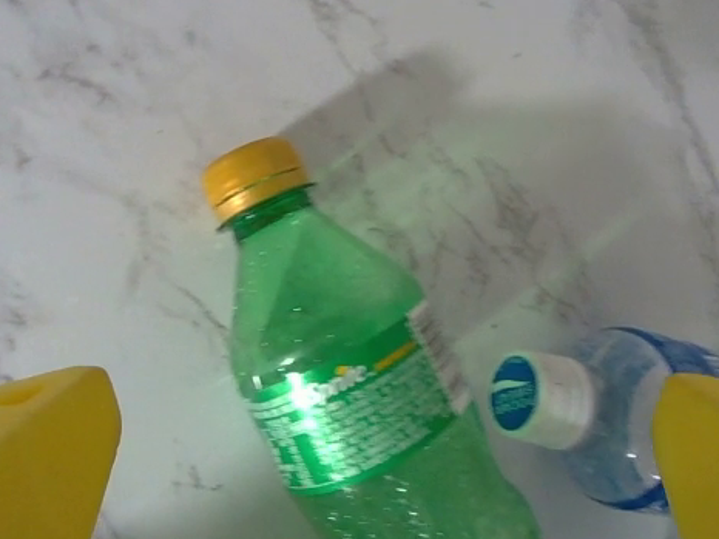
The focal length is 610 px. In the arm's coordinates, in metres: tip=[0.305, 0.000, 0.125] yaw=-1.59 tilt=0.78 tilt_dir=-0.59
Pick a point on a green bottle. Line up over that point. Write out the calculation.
Green bottle: pixel (352, 386)
Spot straight below the gripper: (258, 353)
Error right in the image ≈ 0.019 m
Error up in the image ≈ -0.007 m
Image right, in the arm's axes = (cos(yaw), sin(yaw)) = (cos(-1.59), sin(-1.59)) = (-0.019, -1.000)
Image up, in the arm's axes = (-sin(yaw), cos(yaw)) = (1.000, -0.019)
Move = error right × image right + error up × image up = 0.019 × (-0.019, -1.000) + (-0.007) × (1.000, -0.019) = (-0.007, -0.019) m
New position = tip + move = (0.305, 0.000) + (-0.007, -0.019) = (0.298, -0.019) m
Length of the move = √((-0.007)² + (-0.019)²) = 0.02025 m
Lined up to begin with (within 0.02 m)? 0.02025 ≥ 0.02, so no
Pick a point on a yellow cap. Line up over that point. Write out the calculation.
Yellow cap: pixel (263, 169)
Spot straight below the gripper: (258, 353)
Error right in the image ≈ 0.001 m
Error up in the image ≈ 0.050 m
Image right, in the arm's axes = (cos(yaw), sin(yaw)) = (cos(-1.59), sin(-1.59)) = (-0.019, -1.000)
Image up, in the arm's axes = (-sin(yaw), cos(yaw)) = (1.000, -0.019)
Move = error right × image right + error up × image up = 0.001 × (-0.019, -1.000) + 0.050 × (1.000, -0.019) = (0.050, -0.002) m
New position = tip + move = (0.305, 0.000) + (0.050, -0.002) = (0.355, -0.002) m
Length of the move = √(0.050² + (-0.002)²) = 0.050 m
Lined up to begin with (within 0.02 m)? 0.050 ≥ 0.02, so no
